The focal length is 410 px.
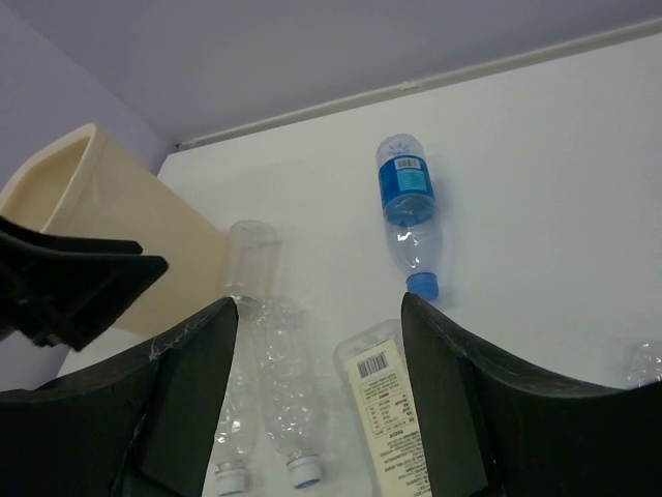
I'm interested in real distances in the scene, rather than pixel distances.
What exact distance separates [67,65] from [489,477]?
1010mm

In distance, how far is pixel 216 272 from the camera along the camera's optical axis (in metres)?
0.632

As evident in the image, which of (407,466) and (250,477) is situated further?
(250,477)

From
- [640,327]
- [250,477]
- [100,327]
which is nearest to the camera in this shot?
[100,327]

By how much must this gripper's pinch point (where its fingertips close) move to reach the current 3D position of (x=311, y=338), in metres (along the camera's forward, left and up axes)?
(0.359, 0.021, -0.088)

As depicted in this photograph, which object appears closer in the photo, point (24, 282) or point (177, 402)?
point (177, 402)

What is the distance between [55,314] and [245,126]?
0.675 metres

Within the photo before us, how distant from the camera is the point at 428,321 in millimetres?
112

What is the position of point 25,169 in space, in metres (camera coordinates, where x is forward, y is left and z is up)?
(0.573, 0.436, 0.117)

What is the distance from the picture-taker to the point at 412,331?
0.130 m

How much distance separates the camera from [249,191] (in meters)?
0.726

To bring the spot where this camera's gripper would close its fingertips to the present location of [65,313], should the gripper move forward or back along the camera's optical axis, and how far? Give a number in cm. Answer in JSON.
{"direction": "forward", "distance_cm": 12.0}

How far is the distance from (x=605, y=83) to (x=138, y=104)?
86.8cm

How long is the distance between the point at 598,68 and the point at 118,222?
611 millimetres

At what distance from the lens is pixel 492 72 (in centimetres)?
58.3

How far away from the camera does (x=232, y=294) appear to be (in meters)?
0.617

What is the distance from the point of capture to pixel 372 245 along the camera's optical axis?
0.530 metres

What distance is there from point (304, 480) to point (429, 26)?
1.963 ft

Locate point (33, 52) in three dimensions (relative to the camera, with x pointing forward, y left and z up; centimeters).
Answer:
(76.0, 56.2, 37.4)

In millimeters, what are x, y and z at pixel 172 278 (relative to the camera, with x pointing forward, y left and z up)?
(552, 217, -36)

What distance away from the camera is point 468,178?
50.9 cm

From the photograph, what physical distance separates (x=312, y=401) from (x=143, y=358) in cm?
40.5

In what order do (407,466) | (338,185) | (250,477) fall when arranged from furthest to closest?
(338,185) → (250,477) → (407,466)

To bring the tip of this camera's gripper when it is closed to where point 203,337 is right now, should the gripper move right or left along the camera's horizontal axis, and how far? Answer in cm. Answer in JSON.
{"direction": "left", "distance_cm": 3.0}

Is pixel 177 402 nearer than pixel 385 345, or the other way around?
pixel 177 402

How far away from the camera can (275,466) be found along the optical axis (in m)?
0.449

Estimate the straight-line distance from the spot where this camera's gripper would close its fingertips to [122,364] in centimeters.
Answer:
7.5
